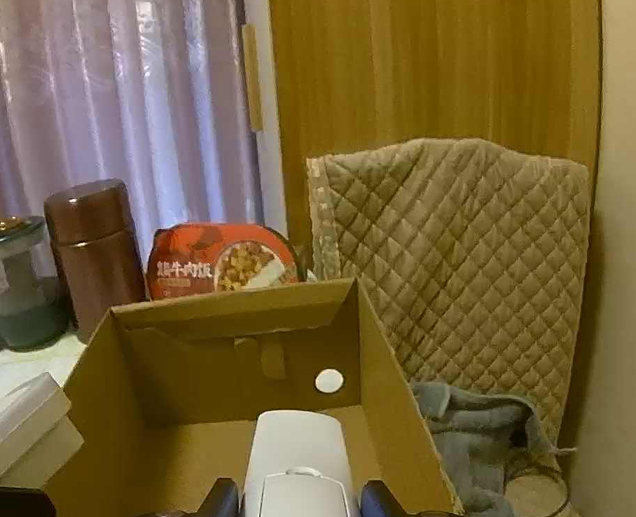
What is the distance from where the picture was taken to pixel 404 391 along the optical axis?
285 millimetres

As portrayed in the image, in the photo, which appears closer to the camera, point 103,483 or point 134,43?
point 103,483

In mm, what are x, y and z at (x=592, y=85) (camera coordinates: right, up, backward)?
(426, 293, -721)

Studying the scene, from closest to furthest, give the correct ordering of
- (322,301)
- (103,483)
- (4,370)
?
(103,483)
(322,301)
(4,370)

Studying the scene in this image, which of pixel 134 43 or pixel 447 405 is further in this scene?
pixel 134 43

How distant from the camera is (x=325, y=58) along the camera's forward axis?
2.173ft

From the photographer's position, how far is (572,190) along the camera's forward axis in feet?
2.293

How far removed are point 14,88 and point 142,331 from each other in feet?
4.199

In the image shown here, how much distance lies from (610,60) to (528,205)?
29.2 cm

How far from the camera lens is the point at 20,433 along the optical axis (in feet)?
0.467

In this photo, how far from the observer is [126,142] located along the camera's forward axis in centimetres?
142.3

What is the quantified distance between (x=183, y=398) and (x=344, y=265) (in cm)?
30.8

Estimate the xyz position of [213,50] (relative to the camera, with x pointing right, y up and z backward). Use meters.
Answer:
(-0.283, 0.603, -1.397)

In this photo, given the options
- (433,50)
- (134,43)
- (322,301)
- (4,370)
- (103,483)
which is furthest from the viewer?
(134,43)

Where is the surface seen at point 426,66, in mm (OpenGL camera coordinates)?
(147, 270, -684)

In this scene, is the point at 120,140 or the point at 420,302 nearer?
the point at 420,302

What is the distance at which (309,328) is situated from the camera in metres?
0.437

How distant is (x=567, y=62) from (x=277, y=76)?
0.434 metres

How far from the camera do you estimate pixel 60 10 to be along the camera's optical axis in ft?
4.171

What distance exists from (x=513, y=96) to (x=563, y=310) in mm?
327

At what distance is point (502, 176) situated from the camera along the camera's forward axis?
69.0 centimetres

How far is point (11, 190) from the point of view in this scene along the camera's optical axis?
139.8 centimetres

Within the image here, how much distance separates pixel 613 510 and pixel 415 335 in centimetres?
48.3
